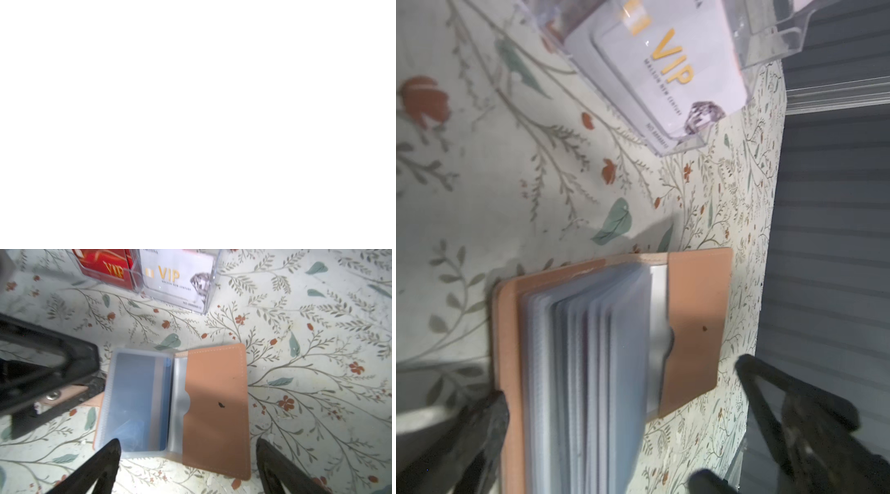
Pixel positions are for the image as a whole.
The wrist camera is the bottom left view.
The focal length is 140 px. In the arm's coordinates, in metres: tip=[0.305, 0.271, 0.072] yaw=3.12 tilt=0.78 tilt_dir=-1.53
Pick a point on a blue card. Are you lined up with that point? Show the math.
Blue card: pixel (136, 397)
Going straight down, the gripper lands at: (189, 439)
Gap right in the picture: about -0.050 m
Gap up in the picture: about 0.035 m
Picture right, in the arm's axes = (cos(yaw), sin(yaw)) = (cos(3.12), sin(3.12)) = (-1.000, 0.022)
Picture up, in the arm's axes = (-sin(yaw), cos(yaw)) = (-0.022, -1.000)
Move = gap right * picture right + gap up * picture up = -0.050 * (-1.000, 0.022) + 0.035 * (-0.022, -1.000) = (0.049, -0.036) m
Goal = tip + move = (0.305, 0.271) + (0.049, -0.036) = (0.354, 0.235) m
Length of the move = sqrt(0.049^2 + (-0.036)^2) = 0.061 m
Lined up (within 0.02 m)? 0.061 >= 0.02, so no
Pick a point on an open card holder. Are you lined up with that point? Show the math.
Open card holder: pixel (213, 410)
Going straight down, the gripper lands at: (189, 439)
Gap right in the picture: about 0.022 m
Gap up in the picture: about 0.023 m
Picture right, in the arm's axes = (cos(yaw), sin(yaw)) = (cos(3.12), sin(3.12)) = (-1.000, 0.022)
Picture up, in the arm's axes = (-sin(yaw), cos(yaw)) = (-0.022, -1.000)
Move = gap right * picture right + gap up * picture up = 0.022 * (-1.000, 0.022) + 0.023 * (-0.022, -1.000) = (-0.023, -0.023) m
Goal = tip + move = (0.305, 0.271) + (-0.023, -0.023) = (0.282, 0.248) m
Length of the move = sqrt((-0.023)^2 + (-0.023)^2) = 0.033 m
Lined up (within 0.02 m)? 0.033 >= 0.02, so no
